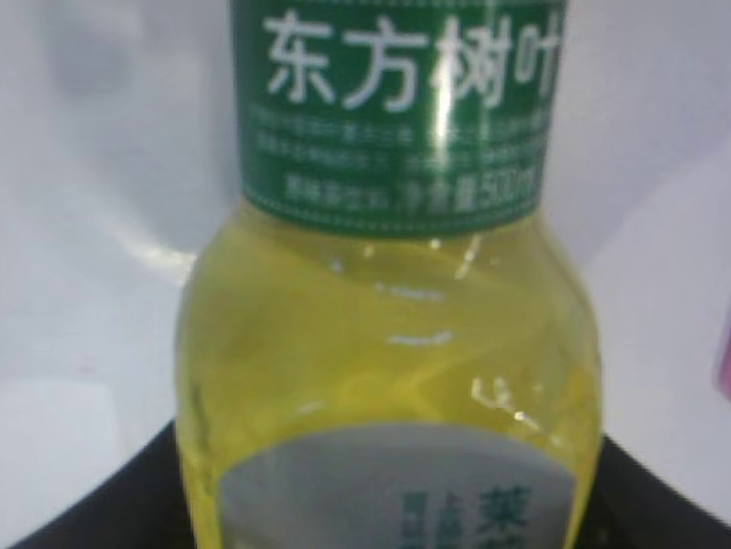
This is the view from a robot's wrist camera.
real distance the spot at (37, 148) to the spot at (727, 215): 135 mm
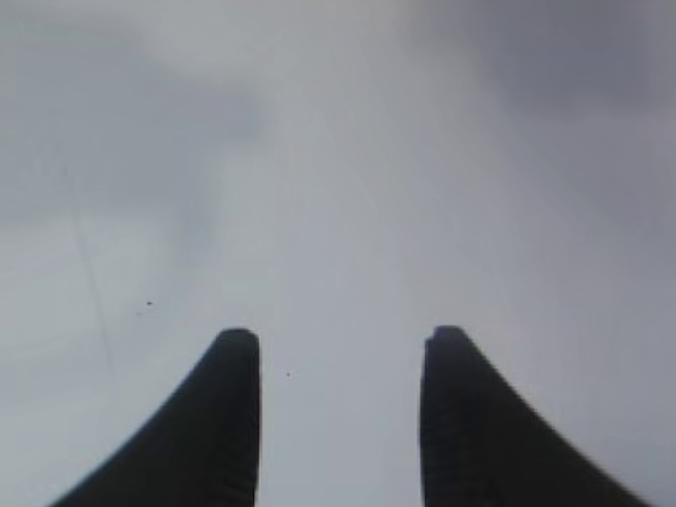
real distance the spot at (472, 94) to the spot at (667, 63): 69 mm
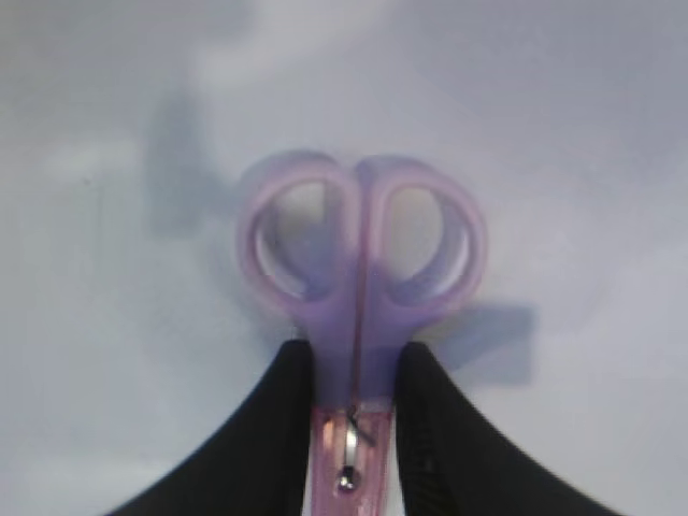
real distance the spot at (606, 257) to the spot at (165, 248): 98 mm
